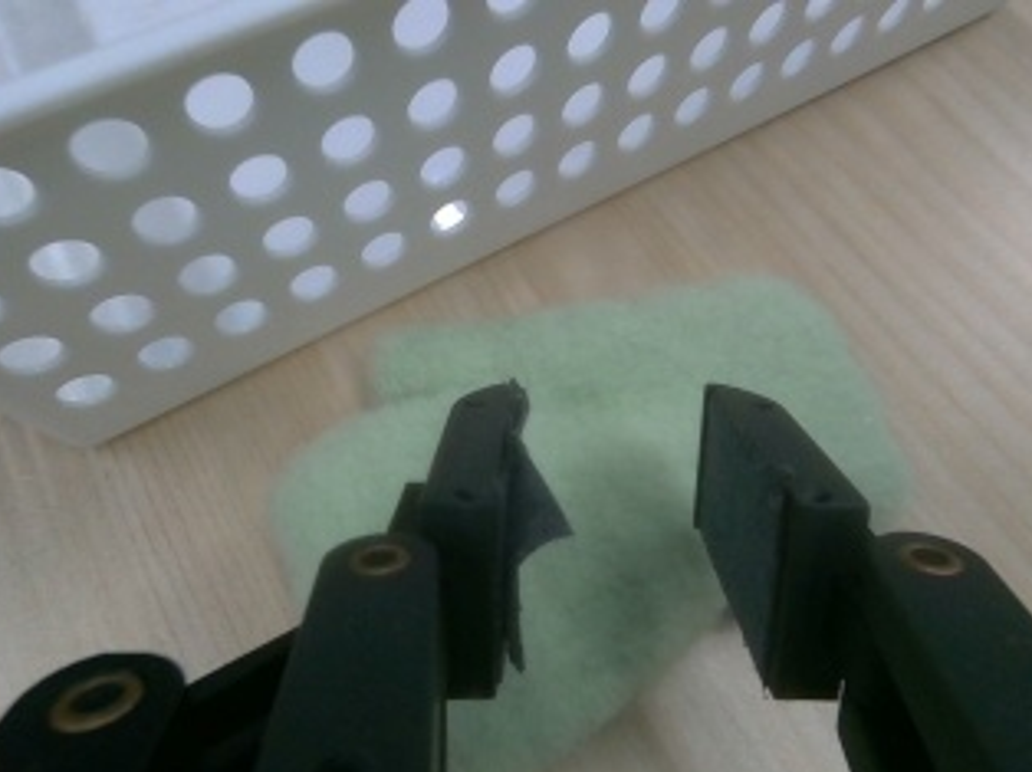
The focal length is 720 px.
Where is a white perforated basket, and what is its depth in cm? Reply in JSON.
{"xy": [182, 215], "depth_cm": 10.5}
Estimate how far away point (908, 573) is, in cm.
6.6
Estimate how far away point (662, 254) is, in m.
0.17
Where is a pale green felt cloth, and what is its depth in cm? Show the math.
Pixel: (639, 366)
Endpoints: (465, 325), (695, 641)
Size in the image = √((695 - 465)² + (641 - 325)²) = 391 px
True size ≈ 8.1 cm
Depth = focal length · true size / size in the image = 720 · 8.1 / 391 = 14.9 cm
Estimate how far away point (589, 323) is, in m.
0.16
